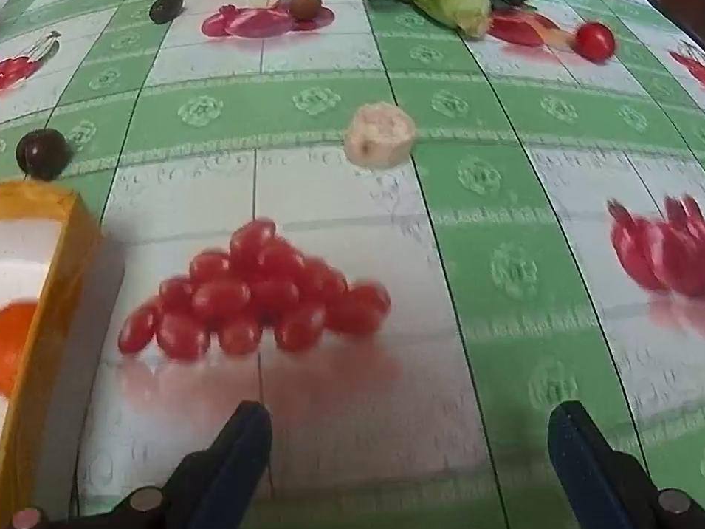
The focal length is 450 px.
gripper opening for the pale peeled chunk at pixel (379, 136): 0.028 metres
lens-to-red tomato at pixel (595, 40) distance: 0.267 metres
the table at pixel (489, 191) camera distance: 0.192 metres
nearest pick (the pale peeled chunk at pixel (379, 136), the yellow-rimmed tray at pixel (46, 295)): the yellow-rimmed tray
